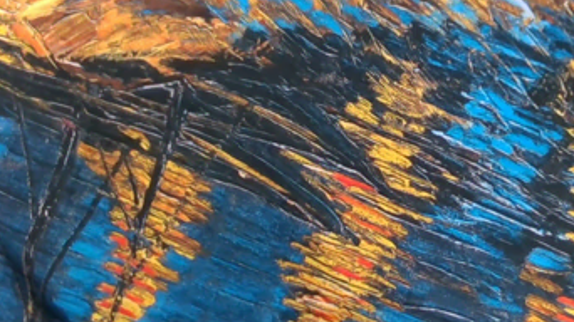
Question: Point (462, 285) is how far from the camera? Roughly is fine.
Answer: Approximately 0.44 m

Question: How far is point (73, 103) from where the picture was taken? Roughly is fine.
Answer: Approximately 0.47 m

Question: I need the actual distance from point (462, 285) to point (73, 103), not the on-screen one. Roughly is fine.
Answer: Approximately 0.25 m

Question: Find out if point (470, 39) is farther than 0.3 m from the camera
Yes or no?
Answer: Yes

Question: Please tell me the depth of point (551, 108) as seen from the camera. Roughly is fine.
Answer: Approximately 0.43 m

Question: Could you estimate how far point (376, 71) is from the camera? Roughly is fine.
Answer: Approximately 0.45 m

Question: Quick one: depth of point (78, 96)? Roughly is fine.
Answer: Approximately 0.47 m

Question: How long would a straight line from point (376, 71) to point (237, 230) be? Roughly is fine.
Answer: Approximately 0.13 m

